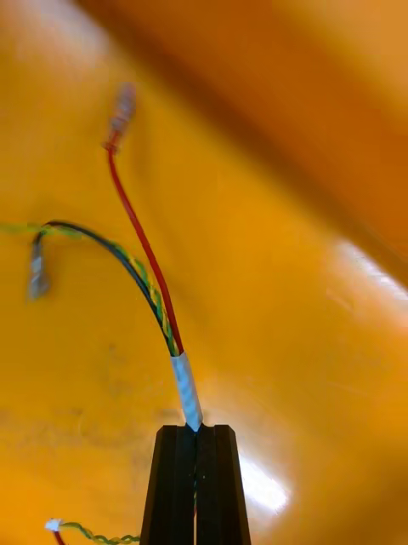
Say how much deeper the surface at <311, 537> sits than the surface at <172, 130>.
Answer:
Approx. 5.5 centimetres.
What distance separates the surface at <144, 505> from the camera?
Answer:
Approx. 16.1 centimetres.
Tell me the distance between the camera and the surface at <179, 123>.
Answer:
Approx. 11.0 centimetres.
